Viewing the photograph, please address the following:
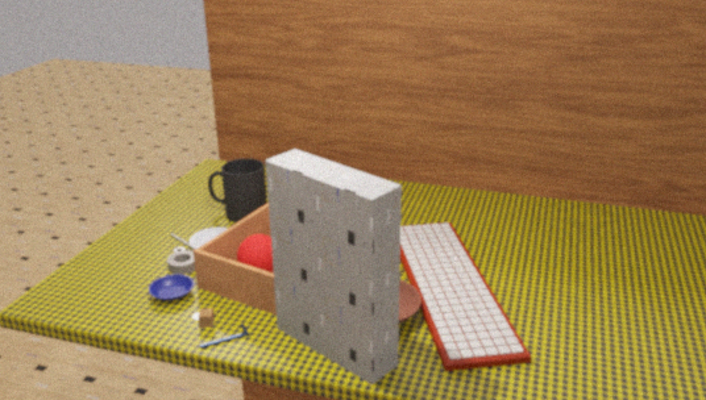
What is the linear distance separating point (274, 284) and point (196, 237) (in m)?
0.336

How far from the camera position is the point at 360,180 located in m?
0.883

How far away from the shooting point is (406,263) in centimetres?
123.0

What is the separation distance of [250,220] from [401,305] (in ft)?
1.123

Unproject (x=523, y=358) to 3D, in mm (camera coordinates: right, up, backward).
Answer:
(250, -233, -990)

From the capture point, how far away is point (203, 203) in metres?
1.503

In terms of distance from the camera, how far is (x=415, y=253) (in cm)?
126.0

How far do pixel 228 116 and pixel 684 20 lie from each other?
109.1 cm

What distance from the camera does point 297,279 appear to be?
0.997 m

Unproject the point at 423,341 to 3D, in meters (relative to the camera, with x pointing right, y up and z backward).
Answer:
(0.109, -0.220, -1.046)

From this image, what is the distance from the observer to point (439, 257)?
1.245m

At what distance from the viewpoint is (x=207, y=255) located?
1143 mm

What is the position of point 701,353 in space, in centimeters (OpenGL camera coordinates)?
(52.3, -23.0, -101.4)

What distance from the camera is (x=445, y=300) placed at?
3.662 feet

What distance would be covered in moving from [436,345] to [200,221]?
62.6 cm

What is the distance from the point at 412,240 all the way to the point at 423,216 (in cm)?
14.0

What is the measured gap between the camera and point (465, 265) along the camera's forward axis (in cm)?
121.8

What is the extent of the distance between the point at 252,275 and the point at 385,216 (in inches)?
13.21
